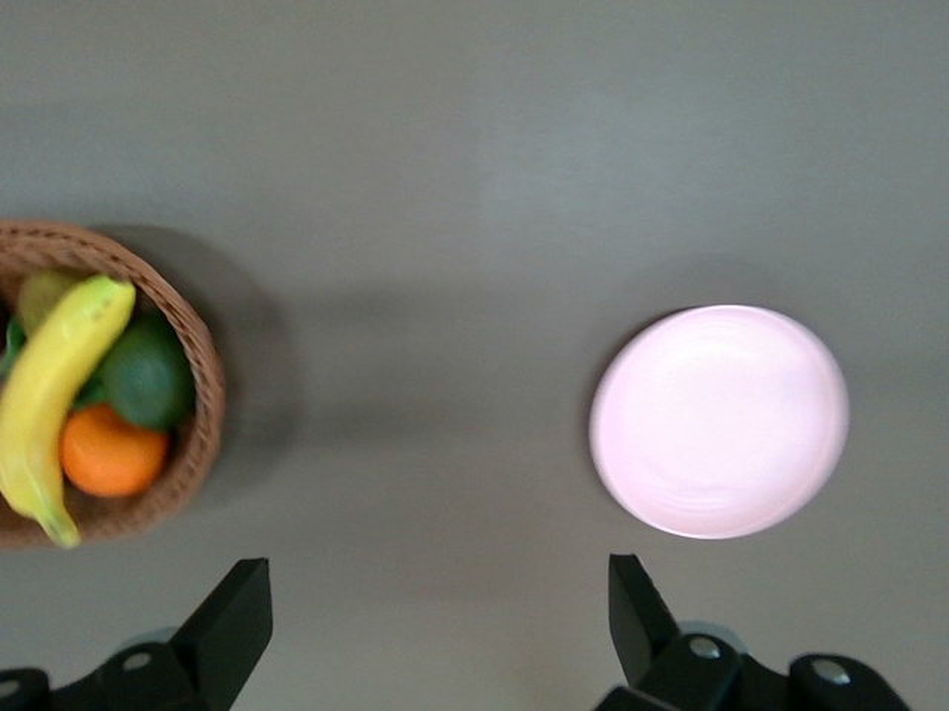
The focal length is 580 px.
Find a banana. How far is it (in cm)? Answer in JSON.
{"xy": [52, 400], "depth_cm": 40.0}
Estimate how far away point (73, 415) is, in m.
0.424
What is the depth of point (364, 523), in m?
0.506
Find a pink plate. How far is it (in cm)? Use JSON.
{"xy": [721, 419], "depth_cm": 47.0}
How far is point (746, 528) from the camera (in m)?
0.477
